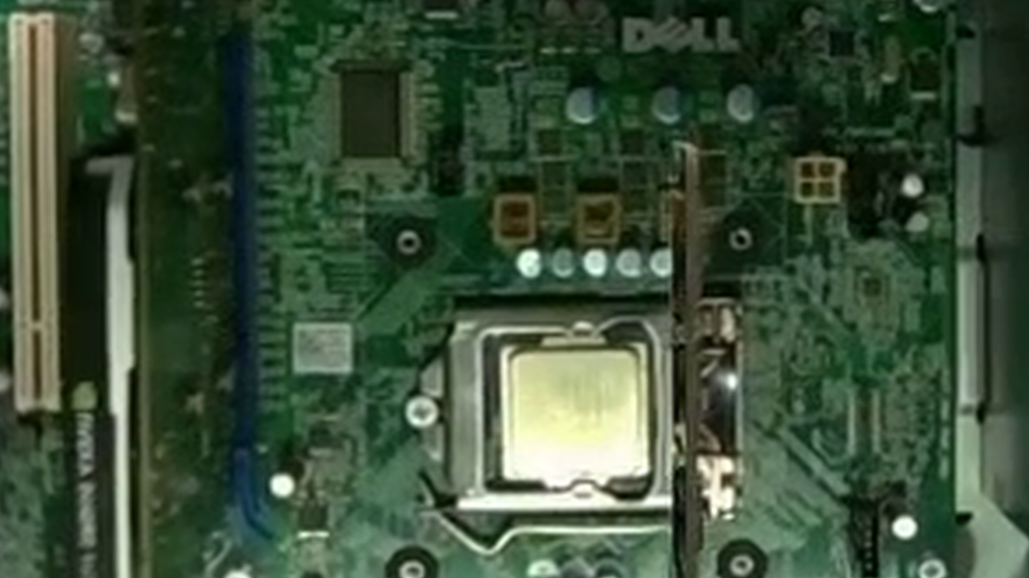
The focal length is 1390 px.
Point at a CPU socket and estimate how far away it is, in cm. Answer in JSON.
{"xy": [558, 390], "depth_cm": 31.0}
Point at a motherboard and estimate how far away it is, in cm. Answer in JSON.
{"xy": [285, 348], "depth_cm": 31.3}
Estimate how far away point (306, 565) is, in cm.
31.4
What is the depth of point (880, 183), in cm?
31.6
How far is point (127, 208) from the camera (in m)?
0.242
